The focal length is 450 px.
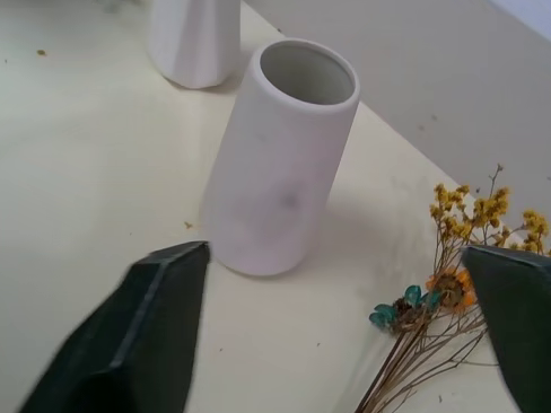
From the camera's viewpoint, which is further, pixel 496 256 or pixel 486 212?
pixel 486 212

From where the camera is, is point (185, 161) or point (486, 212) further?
point (185, 161)

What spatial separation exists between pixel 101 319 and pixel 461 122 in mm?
495

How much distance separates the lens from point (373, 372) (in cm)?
28.6

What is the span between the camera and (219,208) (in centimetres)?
26.8

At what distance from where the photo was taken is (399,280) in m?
0.336

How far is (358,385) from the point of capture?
0.914 ft

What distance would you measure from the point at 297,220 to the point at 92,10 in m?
0.312

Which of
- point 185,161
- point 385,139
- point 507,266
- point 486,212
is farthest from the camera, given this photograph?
point 385,139

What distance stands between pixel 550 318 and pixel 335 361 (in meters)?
0.230

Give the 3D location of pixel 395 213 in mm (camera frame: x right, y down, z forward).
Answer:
(104, 6, 378)

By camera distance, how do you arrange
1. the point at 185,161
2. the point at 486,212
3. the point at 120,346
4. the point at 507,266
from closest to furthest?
the point at 120,346, the point at 507,266, the point at 486,212, the point at 185,161

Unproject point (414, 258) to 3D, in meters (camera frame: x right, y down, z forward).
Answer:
(0.113, 0.042, 0.353)

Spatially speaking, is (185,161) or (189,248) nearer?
(189,248)

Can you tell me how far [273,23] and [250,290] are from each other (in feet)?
1.087

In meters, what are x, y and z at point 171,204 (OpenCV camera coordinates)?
(-0.074, -0.001, 0.322)

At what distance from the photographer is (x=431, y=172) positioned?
424 mm

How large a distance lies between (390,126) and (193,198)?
0.737 ft

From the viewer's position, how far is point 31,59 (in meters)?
0.368

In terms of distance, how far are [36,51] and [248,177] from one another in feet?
0.834

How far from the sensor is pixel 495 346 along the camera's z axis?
0.089m

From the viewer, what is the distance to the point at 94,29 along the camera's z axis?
1.348 feet

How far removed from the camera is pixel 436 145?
451 millimetres
